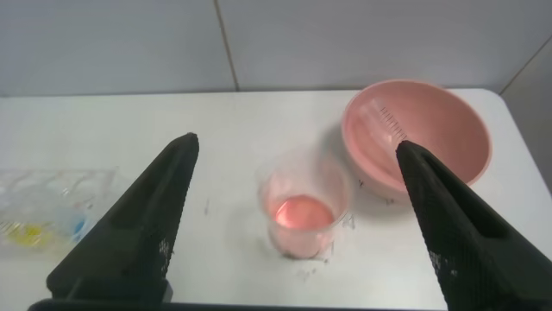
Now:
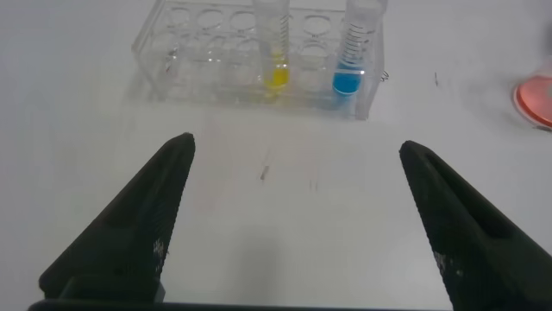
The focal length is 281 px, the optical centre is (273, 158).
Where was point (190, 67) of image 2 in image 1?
out of view
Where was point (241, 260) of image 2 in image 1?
out of view
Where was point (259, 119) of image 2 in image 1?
[30, 269]
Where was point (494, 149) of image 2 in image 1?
[238, 284]
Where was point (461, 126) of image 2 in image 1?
[215, 260]
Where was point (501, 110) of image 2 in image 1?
[257, 237]
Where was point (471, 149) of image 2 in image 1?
[216, 288]
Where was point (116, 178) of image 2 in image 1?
out of view
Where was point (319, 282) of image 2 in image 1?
out of view
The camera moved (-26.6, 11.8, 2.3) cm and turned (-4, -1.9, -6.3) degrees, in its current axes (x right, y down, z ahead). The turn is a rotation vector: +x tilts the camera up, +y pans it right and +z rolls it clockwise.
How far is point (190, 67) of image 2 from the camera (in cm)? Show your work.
Same point in image 1: out of view, so can't triangulate
Depth ≈ 34.9 cm
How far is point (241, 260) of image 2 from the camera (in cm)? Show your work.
Same point in image 1: out of view, so can't triangulate
Depth ≈ 24.7 cm
